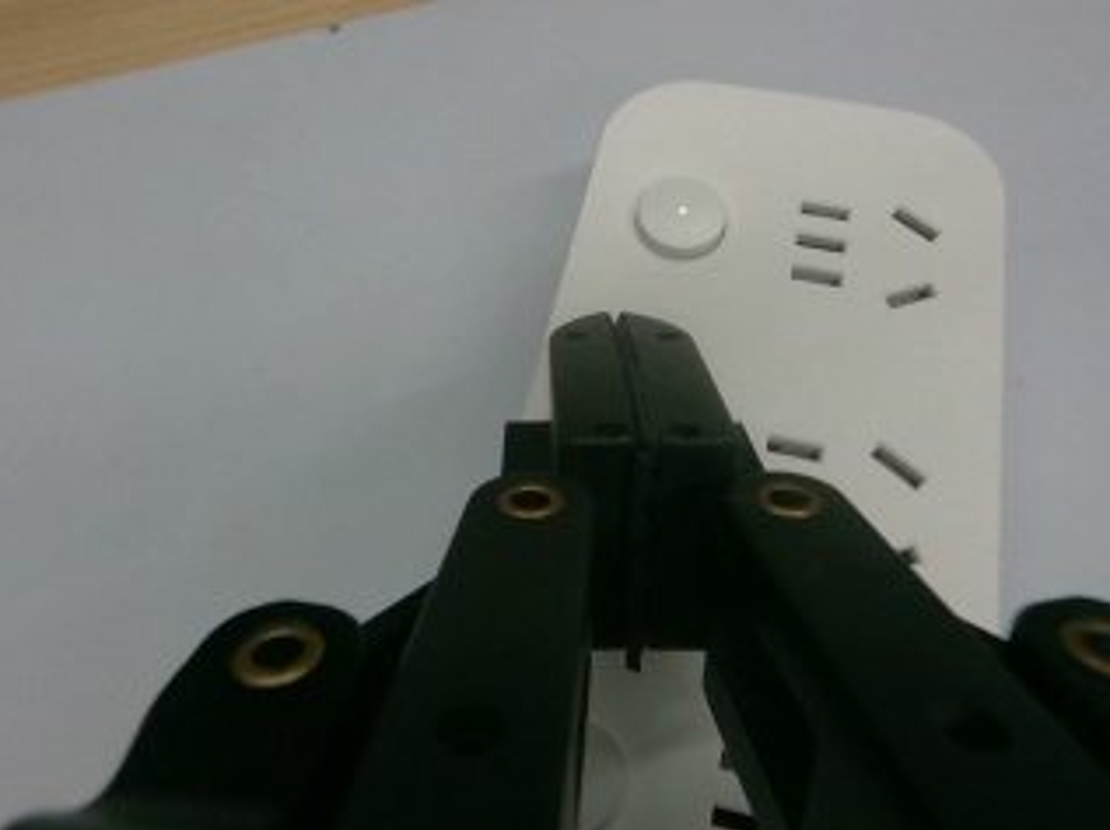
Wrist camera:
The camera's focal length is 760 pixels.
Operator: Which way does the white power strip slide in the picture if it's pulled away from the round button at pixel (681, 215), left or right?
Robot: right
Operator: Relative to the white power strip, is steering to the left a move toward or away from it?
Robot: away from
